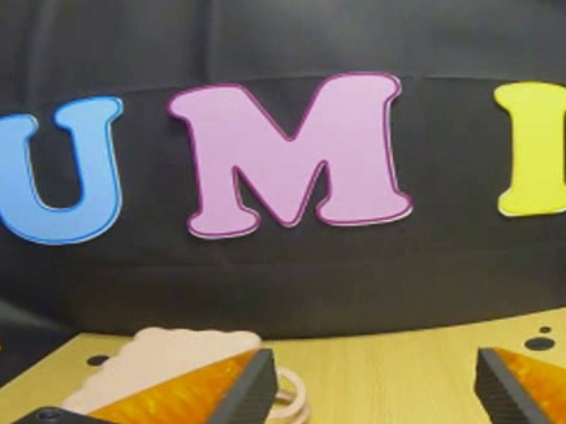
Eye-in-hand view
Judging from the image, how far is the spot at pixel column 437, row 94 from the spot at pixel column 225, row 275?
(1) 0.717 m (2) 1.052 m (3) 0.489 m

(3) 0.489 m

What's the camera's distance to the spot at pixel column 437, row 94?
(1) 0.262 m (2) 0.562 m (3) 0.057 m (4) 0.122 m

(2) 0.562 m

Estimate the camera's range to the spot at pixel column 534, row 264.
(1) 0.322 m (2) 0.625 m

(2) 0.625 m

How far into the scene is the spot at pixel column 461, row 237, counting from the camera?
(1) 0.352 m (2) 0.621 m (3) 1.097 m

(2) 0.621 m

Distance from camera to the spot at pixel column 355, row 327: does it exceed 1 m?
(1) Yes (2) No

(2) No

